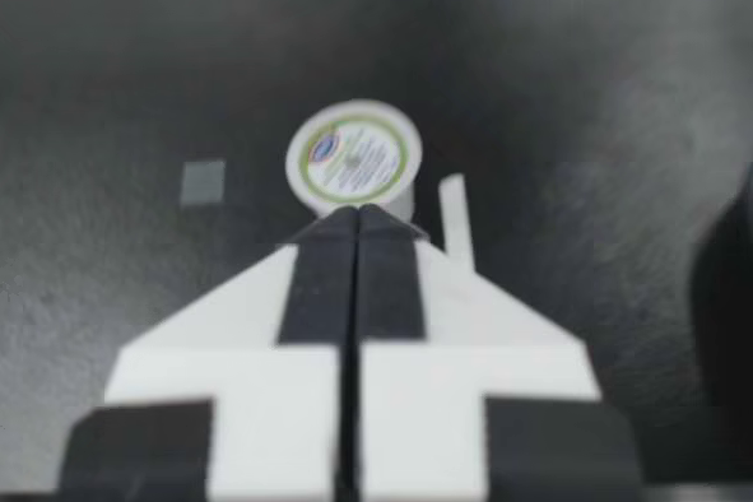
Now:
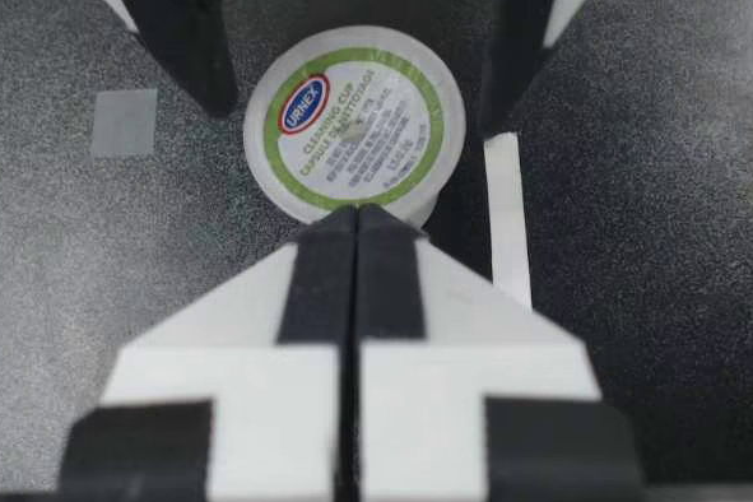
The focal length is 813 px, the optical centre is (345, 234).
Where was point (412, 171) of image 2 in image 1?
[388, 181]
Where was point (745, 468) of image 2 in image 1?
[618, 367]
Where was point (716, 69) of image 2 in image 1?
[592, 131]
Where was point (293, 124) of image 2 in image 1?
[317, 157]
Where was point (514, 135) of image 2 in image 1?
[461, 174]
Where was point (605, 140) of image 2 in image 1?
[522, 178]
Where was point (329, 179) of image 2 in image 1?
[339, 187]
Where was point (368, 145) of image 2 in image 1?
[363, 168]
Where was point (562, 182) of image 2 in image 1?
[494, 203]
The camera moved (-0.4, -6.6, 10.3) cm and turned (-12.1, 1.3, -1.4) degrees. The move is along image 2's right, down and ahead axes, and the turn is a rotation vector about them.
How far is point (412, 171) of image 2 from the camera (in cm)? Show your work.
Match in image 1: (388, 181)
Lens distortion: small
Corrected for the turn = (388, 181) rotated by (12.1, -1.3, 1.4) degrees = (374, 5)
Shift in y = 5 - 171 = -166 px
Pixels from centre = 5 - 234 = -229 px
Depth = (focal length * move down - pixels from centre * move ahead) / shift = (813 * (-6.6) - (-229) * 10.3) / (-166) = (-5365.8 - (-2358.7)) / (-166) = -3007.1 / (-166) = 18.1 cm
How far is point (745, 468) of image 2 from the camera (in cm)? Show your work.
Match in image 1: (618, 367)
Lens distortion: small
Corrected for the turn = (618, 367) rotated by (12.1, -1.3, 1.4) degrees = (593, 200)
Shift in y = 200 - 468 = -268 px
Pixels from centre = 200 - 234 = -34 px
Depth = (focal length * move down - pixels from centre * move ahead) / shift = (813 * (-6.6) - (-34) * 10.3) / (-268) = (-5365.8 - (-350.2)) / (-268) = -5015.6 / (-268) = 18.7 cm
